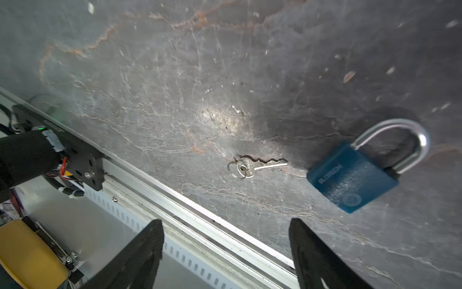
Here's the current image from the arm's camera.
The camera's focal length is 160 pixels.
(1) Subtracting the camera distance of the aluminium rail @ (x=189, y=203) from that of the blue padlock @ (x=355, y=175), is the result negative or positive?
Solution: negative
(2) Which direction, left or right, in the image should the loose silver key @ (x=249, y=167) be carried to place it onto the blue padlock @ (x=355, y=175)?
Solution: right
(3) If a person described the blue padlock @ (x=355, y=175) as being to the left of the loose silver key @ (x=249, y=167) here, did they make an error?
Solution: yes
(4) Starting at the camera, which would the arm touch after the shorter straight move, the aluminium rail @ (x=189, y=203) or the blue padlock @ (x=355, y=175)?
Solution: the blue padlock
